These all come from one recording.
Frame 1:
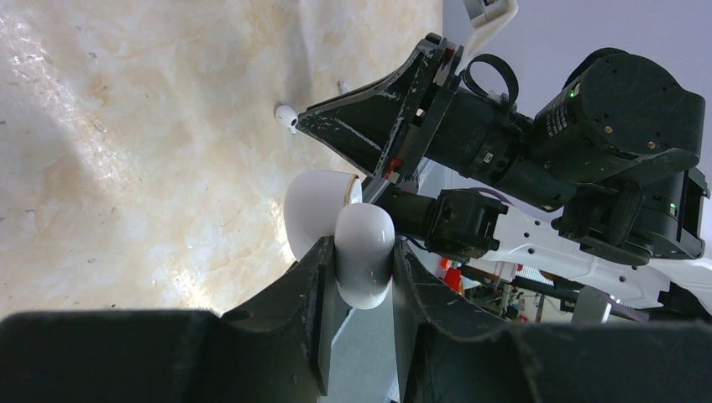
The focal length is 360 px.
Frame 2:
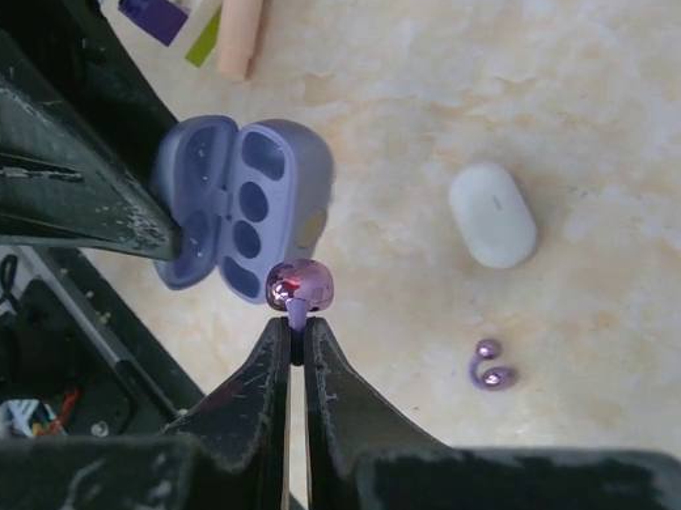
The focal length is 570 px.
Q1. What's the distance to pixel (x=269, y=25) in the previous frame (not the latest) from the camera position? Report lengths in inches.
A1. 10.4 inches

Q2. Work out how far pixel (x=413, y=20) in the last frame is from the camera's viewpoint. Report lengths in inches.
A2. 16.1 inches

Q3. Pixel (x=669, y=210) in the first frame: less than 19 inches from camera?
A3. Yep

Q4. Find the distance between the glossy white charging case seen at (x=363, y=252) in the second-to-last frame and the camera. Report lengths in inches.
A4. 5.0 inches

